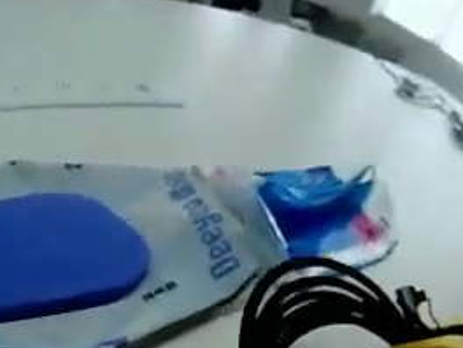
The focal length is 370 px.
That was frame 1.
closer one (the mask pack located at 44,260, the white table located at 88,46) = mask pack
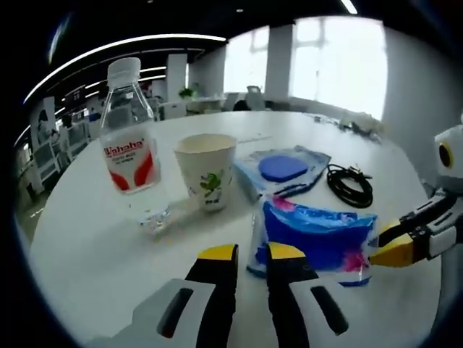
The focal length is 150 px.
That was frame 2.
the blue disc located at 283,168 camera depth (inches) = 10.6
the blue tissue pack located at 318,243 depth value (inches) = 5.1
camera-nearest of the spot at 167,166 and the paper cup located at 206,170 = paper cup located at 206,170
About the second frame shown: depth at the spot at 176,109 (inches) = 99.2
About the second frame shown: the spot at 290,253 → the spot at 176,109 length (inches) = 123.1
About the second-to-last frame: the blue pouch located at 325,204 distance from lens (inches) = 10.3
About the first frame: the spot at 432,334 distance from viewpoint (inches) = 5.5
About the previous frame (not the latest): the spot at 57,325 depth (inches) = 5.6
